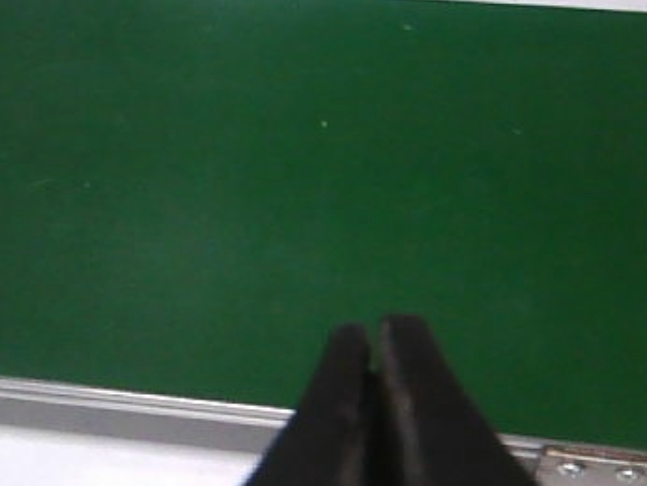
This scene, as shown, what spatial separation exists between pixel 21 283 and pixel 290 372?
0.089 meters

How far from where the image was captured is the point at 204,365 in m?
0.274

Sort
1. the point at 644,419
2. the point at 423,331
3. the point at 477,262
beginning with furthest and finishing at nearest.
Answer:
the point at 477,262 > the point at 644,419 > the point at 423,331

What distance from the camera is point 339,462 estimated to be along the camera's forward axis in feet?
0.278

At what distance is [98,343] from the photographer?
281 mm

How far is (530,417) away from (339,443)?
18.1cm

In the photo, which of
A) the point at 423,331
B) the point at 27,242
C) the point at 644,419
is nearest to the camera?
the point at 423,331

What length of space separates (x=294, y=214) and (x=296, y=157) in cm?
2.0

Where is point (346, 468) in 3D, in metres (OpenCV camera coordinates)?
(0.002, 0.020, 0.084)

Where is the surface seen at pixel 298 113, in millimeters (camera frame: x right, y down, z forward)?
(-8, -43, 302)

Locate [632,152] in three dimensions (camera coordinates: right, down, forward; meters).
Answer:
(0.097, -0.028, 0.283)

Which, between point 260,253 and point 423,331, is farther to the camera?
point 260,253

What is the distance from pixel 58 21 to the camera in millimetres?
328

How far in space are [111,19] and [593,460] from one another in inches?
8.45

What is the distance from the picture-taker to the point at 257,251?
0.937 ft

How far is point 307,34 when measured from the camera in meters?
0.314

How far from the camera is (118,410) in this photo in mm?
281

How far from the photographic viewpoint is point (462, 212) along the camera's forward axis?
28.2 cm

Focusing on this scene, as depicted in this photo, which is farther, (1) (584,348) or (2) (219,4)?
(2) (219,4)

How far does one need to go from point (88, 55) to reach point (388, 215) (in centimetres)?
12.2

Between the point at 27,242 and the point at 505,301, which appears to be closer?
the point at 505,301

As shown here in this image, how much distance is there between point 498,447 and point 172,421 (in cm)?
21.2

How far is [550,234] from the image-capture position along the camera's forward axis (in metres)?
0.277
